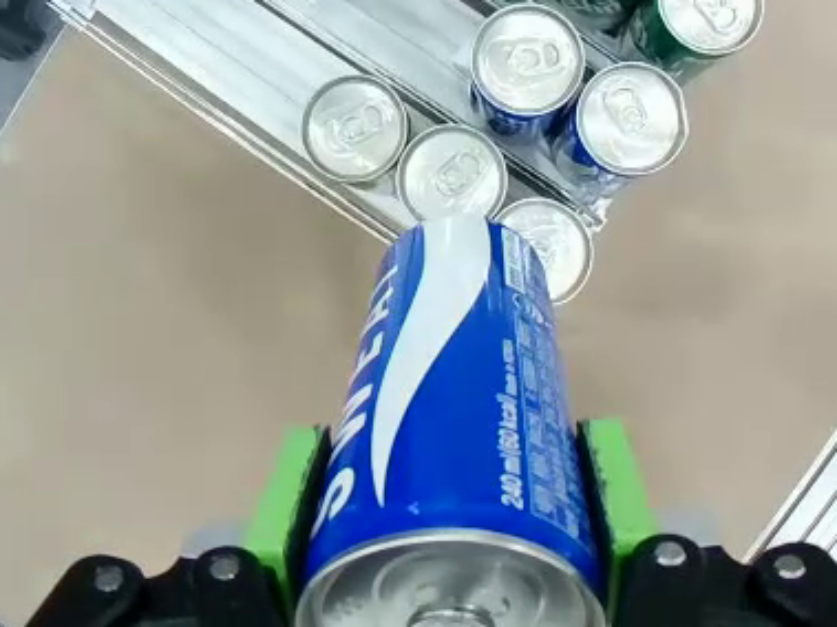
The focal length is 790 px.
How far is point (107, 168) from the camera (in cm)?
50.4
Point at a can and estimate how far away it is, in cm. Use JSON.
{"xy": [456, 577], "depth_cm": 10.6}
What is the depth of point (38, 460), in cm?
50.5
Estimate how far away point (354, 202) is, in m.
0.50
